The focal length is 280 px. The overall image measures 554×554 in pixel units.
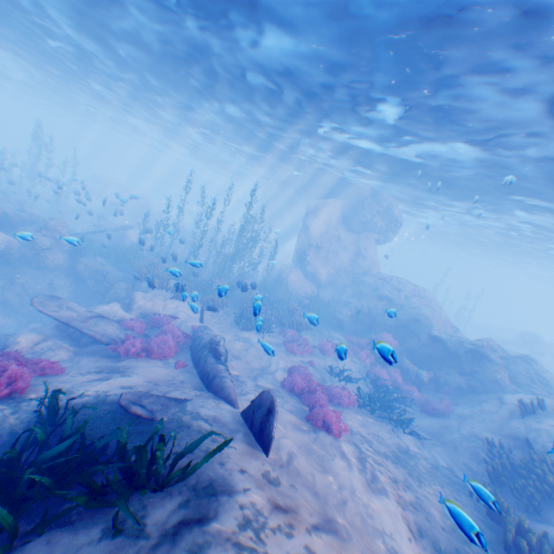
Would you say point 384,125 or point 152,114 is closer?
point 384,125

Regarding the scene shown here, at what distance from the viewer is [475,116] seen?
10.9 meters

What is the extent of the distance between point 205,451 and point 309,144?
20.8 m

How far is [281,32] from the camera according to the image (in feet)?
33.0

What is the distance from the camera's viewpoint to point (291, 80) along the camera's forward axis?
13.0m

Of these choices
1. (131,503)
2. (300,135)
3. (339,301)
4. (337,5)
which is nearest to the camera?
(131,503)

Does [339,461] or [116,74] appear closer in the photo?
[339,461]

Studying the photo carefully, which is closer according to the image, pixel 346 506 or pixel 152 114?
pixel 346 506

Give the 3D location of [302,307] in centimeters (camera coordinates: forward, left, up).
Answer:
(2212, -202, -237)

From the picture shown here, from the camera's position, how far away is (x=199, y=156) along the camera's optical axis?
44.5 m

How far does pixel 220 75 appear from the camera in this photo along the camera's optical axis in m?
14.9

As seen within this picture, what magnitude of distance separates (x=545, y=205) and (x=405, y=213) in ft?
54.5

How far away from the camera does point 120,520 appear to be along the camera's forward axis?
302 cm

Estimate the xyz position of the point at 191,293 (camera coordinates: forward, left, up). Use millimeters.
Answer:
(10840, 3268, -648)

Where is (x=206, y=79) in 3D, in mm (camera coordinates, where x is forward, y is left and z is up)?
(16059, 3986, 11141)

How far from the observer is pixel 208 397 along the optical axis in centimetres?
768

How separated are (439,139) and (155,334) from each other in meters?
16.0

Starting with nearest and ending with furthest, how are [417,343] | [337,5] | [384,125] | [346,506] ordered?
[346,506] → [337,5] → [384,125] → [417,343]

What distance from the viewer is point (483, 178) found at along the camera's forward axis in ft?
53.1

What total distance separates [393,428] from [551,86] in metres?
12.8

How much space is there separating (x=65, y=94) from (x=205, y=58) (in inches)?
1201

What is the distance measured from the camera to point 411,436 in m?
11.5

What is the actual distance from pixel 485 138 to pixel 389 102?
14.7ft
